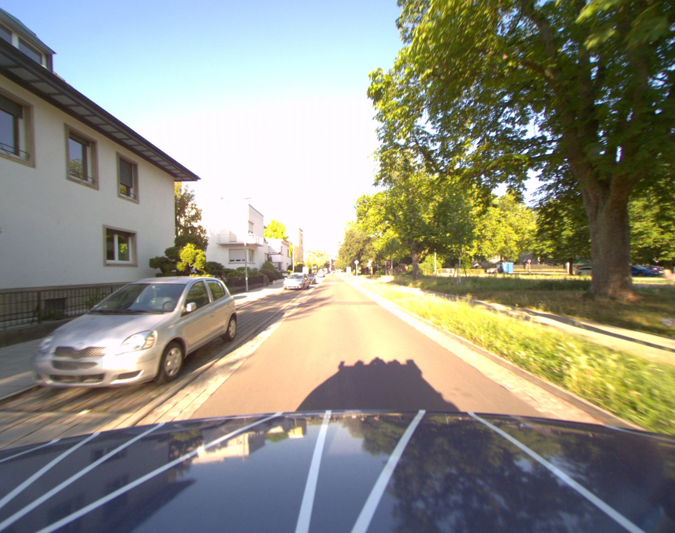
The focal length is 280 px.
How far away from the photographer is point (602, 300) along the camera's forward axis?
28.7ft

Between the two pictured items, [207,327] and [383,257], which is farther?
[383,257]

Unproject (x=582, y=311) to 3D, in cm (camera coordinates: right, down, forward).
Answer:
(722, 135, 848)

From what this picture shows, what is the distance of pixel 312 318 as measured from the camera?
9795 millimetres

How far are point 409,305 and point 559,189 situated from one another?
8.77m

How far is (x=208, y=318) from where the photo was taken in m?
5.07

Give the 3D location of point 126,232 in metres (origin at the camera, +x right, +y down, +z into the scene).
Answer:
(-9.95, -1.57, 12.65)

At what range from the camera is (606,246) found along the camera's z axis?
8649mm

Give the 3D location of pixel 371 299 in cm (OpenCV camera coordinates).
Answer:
(194, 200, 1649)

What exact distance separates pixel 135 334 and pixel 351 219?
204ft

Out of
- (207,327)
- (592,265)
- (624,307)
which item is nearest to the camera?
(207,327)

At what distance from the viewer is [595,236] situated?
8924 millimetres

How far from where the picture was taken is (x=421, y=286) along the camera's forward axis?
2170 cm

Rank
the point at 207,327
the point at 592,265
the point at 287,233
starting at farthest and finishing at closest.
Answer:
the point at 287,233, the point at 592,265, the point at 207,327

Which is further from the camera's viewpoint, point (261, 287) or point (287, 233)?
point (287, 233)

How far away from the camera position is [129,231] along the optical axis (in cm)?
1286

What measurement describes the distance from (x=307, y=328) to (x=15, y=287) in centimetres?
900

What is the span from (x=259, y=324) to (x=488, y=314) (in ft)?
25.4

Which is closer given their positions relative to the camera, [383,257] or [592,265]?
[592,265]

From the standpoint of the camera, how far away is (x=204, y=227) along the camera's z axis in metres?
26.4

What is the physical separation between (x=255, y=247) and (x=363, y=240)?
24052 millimetres

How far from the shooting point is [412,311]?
1078 cm

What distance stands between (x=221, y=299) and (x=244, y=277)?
20.2 m
